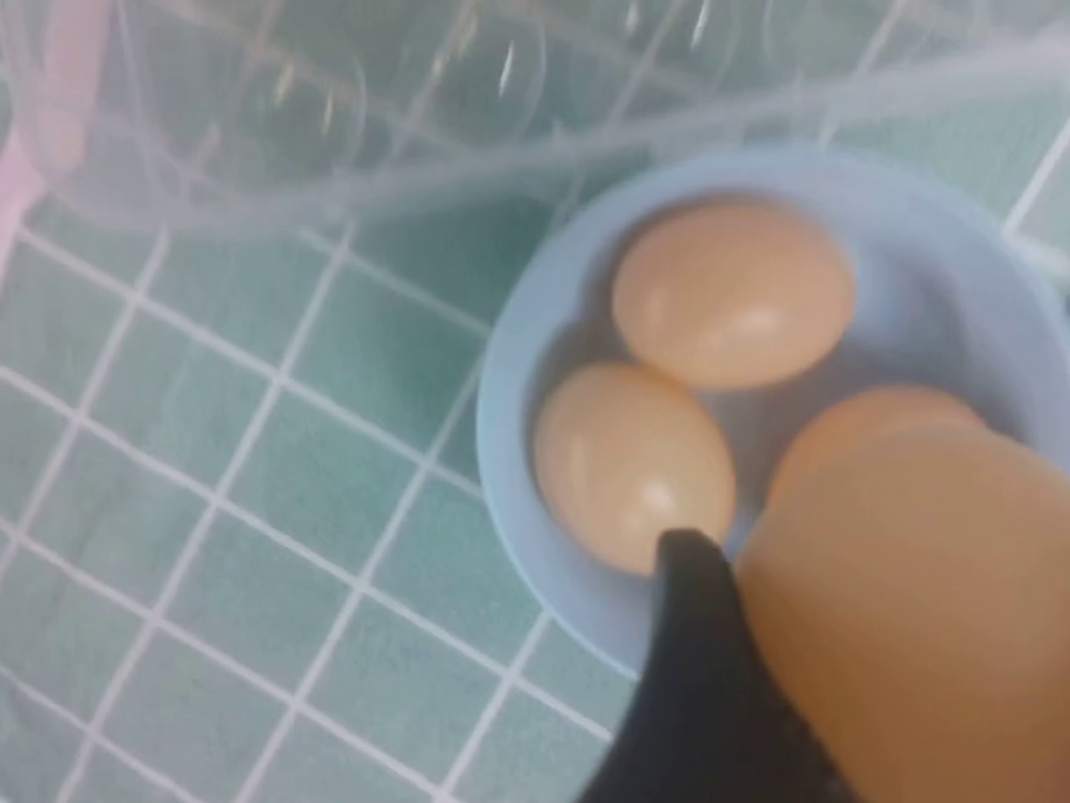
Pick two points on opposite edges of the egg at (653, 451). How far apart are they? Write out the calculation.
Physical span ≈ 4.2 cm
Endpoints: (549, 506), (714, 421)
Span in pixels = √((714 − 549)² + (506 − 421)²) = 186 px
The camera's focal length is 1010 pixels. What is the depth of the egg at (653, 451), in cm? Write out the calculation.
Depth = focal length × physical span / span in pixels = 1010 × 4.2 / 186 = 22.8 cm
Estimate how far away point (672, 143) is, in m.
0.254
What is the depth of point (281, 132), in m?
0.277
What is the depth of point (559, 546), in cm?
23.5
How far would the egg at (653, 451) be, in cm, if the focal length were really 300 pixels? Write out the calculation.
Depth = focal length × physical span / span in pixels = 300 × 4.2 / 186 = 6.8 cm
